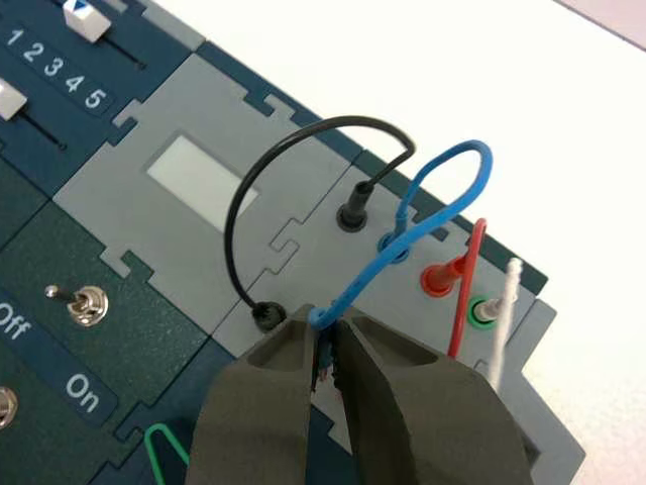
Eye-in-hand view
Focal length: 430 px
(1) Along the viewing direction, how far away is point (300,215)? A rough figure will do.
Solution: about 19 centimetres
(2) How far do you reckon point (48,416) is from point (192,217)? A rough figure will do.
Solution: about 10 centimetres
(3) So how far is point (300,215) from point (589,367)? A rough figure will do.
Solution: about 14 centimetres
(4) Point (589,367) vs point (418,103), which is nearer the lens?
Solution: point (589,367)
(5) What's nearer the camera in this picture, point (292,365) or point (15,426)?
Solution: point (292,365)
